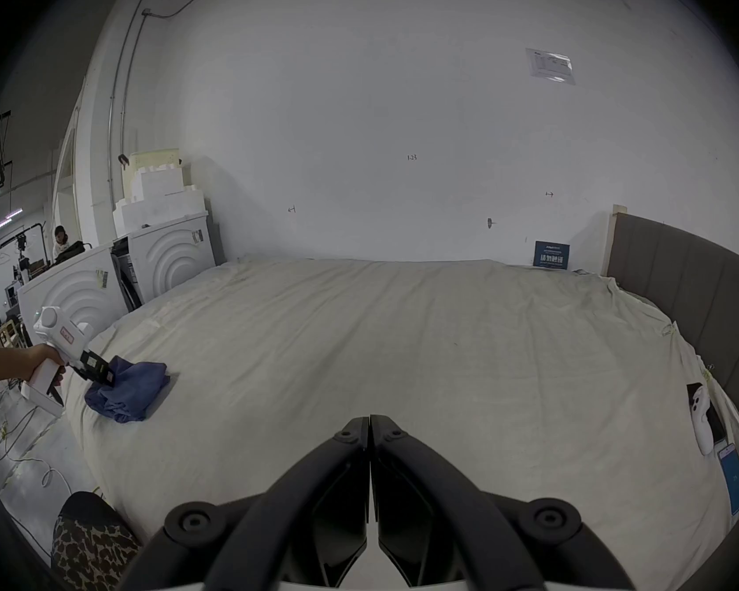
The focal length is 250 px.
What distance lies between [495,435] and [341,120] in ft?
4.25

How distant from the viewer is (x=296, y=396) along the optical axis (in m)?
0.38

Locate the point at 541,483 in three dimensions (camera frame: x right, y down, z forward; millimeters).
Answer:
(211, 227, 198)

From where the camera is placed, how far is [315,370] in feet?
1.45

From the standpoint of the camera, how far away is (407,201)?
42.29 inches

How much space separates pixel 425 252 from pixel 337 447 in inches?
44.20

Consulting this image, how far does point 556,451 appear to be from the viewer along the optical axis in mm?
231

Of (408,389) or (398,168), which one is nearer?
(408,389)

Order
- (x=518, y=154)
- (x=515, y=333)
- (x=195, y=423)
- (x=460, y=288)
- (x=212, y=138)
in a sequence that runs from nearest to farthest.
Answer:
1. (x=195, y=423)
2. (x=515, y=333)
3. (x=460, y=288)
4. (x=518, y=154)
5. (x=212, y=138)

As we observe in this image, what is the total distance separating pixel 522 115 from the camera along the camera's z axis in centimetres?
75.4

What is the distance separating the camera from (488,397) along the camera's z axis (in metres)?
0.34

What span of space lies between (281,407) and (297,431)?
0.194ft

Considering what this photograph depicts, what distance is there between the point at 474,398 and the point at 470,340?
16.3 cm

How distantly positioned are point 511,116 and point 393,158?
0.56 m

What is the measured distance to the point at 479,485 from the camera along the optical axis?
22.0 centimetres

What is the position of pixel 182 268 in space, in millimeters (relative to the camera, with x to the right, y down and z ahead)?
(-1077, -171, 1184)

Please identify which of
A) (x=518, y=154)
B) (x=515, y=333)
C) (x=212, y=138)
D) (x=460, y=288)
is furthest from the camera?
(x=212, y=138)

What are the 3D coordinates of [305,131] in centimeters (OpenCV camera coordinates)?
(-32.4, -83.2, 107.3)

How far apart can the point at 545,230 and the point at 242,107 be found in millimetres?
1747

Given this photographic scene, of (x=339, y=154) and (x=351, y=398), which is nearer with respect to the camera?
(x=351, y=398)

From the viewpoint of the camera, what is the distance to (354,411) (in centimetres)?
34.9

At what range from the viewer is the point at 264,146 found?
116.6 cm

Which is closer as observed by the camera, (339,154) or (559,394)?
(559,394)
